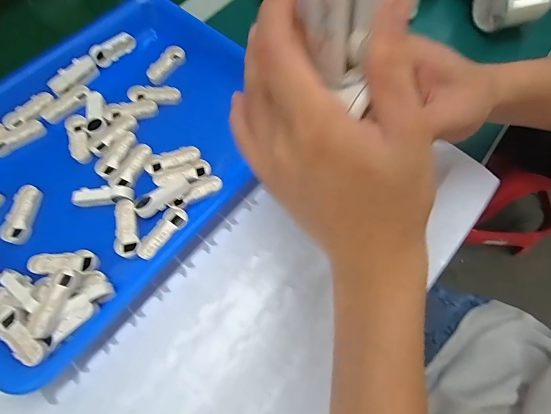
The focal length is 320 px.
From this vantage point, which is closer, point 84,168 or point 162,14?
point 84,168

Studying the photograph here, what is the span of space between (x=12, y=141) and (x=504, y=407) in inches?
21.24

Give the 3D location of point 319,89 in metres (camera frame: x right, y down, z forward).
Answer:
(0.018, -0.048, 0.132)

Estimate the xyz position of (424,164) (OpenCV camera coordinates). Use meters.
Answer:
(0.068, -0.019, 0.147)

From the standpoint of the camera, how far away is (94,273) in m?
0.257

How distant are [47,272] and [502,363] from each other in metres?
0.464

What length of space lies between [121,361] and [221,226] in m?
0.128

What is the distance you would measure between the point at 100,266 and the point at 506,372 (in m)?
0.427

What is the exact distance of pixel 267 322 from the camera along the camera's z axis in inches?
10.12

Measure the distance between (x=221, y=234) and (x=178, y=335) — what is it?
0.088 m

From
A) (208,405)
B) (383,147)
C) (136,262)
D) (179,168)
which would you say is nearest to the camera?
(383,147)

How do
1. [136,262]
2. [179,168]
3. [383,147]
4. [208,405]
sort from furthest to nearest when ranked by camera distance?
[179,168] > [136,262] > [208,405] > [383,147]

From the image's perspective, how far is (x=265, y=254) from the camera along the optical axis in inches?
10.86

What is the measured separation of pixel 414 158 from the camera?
0.472 feet

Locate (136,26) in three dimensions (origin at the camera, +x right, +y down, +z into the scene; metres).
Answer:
(-0.155, -0.201, 0.357)

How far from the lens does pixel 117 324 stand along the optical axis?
0.251 metres

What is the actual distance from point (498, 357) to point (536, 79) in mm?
302

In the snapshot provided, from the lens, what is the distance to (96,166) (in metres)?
0.295

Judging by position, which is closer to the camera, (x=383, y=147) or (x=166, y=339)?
(x=383, y=147)

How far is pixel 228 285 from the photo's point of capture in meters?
0.267

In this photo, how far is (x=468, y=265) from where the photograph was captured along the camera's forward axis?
1.003m

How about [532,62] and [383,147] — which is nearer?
[383,147]

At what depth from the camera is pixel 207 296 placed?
26.4 cm
